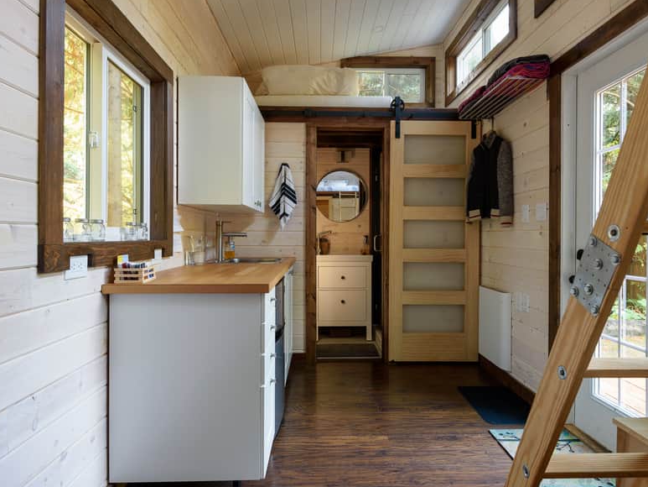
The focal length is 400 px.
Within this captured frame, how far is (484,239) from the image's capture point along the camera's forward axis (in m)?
3.27

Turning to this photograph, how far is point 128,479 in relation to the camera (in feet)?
5.55

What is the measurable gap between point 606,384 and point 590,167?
1.12m

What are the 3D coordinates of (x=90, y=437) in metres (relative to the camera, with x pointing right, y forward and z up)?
(-0.85, 1.57, -0.71)

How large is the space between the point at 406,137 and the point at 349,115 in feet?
1.73

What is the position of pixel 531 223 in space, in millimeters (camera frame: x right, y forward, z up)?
(1337, 2484, 127)

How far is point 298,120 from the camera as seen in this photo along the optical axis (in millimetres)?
3487

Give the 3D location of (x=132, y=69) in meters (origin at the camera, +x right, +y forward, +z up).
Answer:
(-0.91, 2.02, 0.84)

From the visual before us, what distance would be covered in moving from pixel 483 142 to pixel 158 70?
229 cm

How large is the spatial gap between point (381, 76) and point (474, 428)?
3.64 meters

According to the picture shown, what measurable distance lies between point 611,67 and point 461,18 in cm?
225

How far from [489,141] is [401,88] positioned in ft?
5.74

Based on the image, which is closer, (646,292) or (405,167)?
(646,292)

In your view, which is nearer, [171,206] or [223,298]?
[223,298]

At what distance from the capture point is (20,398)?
3.95 feet

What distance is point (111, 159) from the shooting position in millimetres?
1912

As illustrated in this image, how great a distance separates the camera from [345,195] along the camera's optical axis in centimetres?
476

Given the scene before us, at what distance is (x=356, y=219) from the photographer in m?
4.76

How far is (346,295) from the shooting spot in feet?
14.3

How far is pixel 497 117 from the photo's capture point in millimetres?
3033

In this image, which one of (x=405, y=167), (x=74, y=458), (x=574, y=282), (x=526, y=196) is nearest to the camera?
(x=574, y=282)

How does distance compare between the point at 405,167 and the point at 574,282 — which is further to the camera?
the point at 405,167

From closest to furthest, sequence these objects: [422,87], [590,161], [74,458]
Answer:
[74,458] < [590,161] < [422,87]
